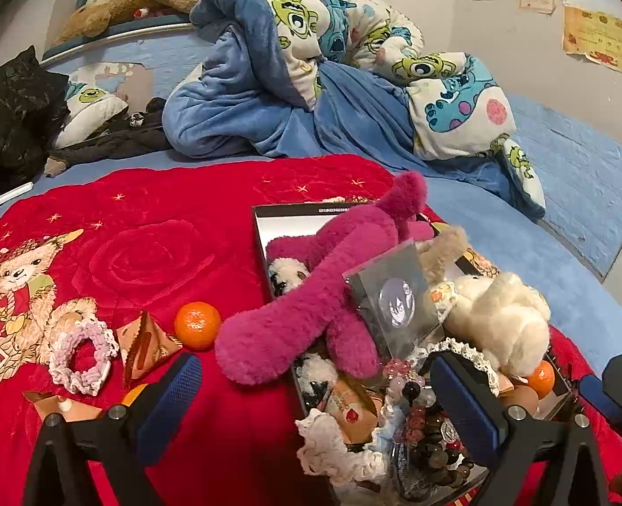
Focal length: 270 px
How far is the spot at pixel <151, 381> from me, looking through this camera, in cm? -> It's about 15.6 cm away.
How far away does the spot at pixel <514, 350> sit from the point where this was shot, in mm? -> I'd estimate 128 mm.
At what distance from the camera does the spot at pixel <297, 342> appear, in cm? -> The camera is 13.3 cm from the spot at pixel <297, 342>.
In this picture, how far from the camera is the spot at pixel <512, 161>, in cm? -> Around 67.7 cm.
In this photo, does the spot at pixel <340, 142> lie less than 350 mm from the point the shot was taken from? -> no
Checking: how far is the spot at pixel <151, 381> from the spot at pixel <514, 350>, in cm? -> It's about 24.9 cm.
